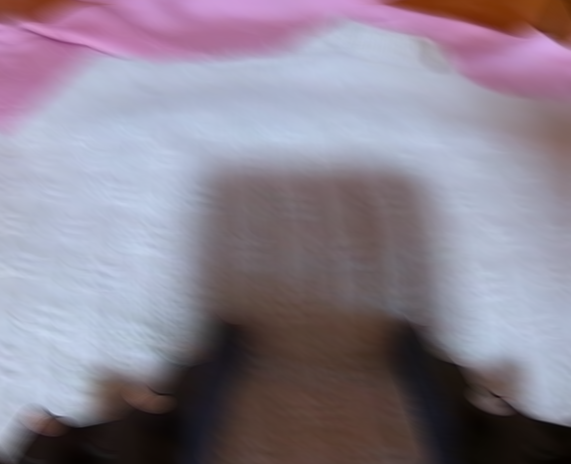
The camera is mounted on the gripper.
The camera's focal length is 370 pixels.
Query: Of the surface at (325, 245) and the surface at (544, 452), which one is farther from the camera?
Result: The surface at (325, 245) is further.
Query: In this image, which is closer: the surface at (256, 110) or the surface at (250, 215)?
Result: Looks like the surface at (250, 215).
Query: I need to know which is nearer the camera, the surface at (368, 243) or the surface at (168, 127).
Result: the surface at (368, 243)
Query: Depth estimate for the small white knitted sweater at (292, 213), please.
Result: Close to 5.6 inches.
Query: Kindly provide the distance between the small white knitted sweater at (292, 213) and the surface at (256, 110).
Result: Close to 2.7 inches.
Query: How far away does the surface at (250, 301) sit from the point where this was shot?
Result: The camera is 4.9 inches from the surface at (250, 301).
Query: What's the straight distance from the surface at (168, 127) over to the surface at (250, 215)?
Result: Approximately 2.7 inches.
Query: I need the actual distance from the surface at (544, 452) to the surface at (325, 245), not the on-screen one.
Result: Approximately 4.0 inches.
